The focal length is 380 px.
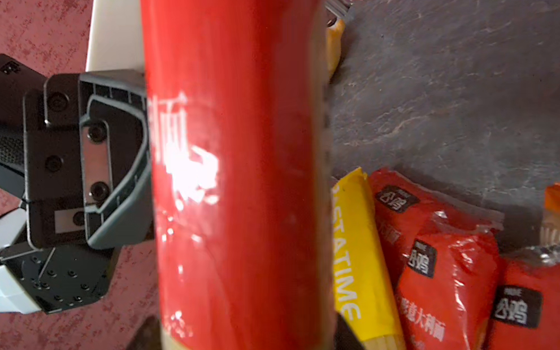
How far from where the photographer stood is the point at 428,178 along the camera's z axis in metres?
0.43

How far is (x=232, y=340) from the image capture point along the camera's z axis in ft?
0.22

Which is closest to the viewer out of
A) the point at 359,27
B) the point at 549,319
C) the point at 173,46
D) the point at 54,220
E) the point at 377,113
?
the point at 173,46

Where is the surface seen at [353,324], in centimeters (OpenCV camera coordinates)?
(5.4, 10.6, 32.5)

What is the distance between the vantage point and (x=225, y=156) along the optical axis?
61 mm

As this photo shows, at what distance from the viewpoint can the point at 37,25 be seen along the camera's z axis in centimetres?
61.7

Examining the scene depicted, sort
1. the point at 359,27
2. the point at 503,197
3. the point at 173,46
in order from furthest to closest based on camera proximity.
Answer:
the point at 359,27
the point at 503,197
the point at 173,46

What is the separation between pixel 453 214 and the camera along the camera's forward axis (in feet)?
1.15

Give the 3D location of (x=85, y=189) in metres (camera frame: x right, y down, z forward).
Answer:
(-0.078, 0.005, 0.146)

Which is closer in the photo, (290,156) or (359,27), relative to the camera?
(290,156)

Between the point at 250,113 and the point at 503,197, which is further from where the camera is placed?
the point at 503,197

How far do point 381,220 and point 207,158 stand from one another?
0.35 meters

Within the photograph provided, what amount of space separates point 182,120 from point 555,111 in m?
0.39

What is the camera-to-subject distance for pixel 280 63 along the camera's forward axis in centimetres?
5.9

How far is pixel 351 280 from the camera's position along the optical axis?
0.34 meters

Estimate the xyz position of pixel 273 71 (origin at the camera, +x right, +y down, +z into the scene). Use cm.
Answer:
(-0.1, -1.5, 5.9)

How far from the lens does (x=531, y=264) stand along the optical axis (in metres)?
0.27

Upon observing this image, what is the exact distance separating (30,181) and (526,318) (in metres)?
0.27

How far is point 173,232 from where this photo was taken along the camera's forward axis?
67 mm

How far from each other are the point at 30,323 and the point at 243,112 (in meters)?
0.82

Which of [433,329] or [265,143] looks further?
[433,329]

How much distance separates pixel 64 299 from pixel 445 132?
39.6cm

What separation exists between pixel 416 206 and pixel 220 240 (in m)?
0.34
